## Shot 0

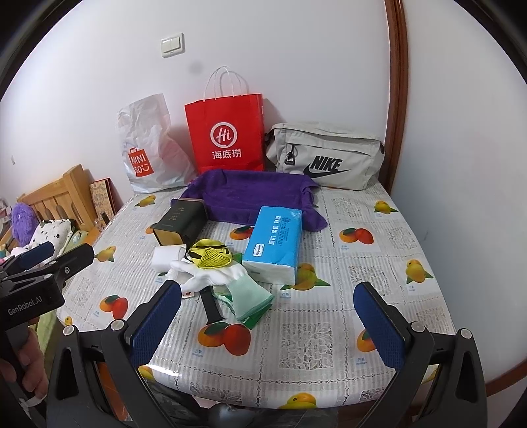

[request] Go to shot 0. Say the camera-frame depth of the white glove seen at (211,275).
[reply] Roughly 29.9 cm.
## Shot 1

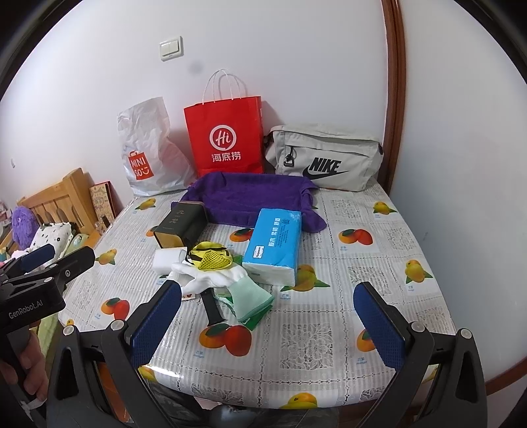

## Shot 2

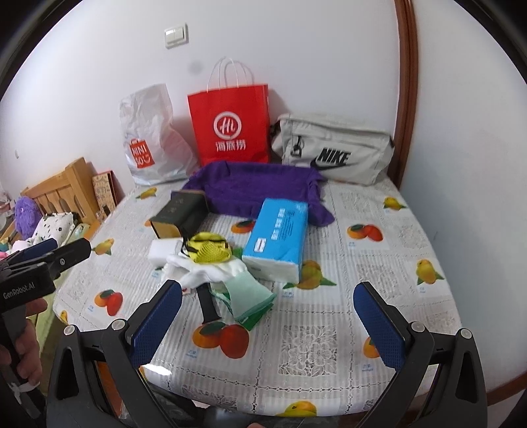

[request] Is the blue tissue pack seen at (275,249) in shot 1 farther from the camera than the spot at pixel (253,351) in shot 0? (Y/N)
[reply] Y.
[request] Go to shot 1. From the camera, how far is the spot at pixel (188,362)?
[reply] Roughly 23.8 cm.
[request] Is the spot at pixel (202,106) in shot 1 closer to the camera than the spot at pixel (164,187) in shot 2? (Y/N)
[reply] Y.
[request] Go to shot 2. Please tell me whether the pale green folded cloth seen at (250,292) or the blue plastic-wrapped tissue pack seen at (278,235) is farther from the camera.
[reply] The blue plastic-wrapped tissue pack.
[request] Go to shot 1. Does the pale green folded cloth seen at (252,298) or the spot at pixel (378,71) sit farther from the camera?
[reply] The spot at pixel (378,71).
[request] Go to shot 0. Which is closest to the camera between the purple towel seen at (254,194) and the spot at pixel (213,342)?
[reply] The spot at pixel (213,342).
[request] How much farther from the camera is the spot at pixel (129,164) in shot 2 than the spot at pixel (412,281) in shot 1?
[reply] 23.9 cm.
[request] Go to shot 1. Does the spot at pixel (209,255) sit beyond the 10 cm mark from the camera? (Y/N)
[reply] Y.
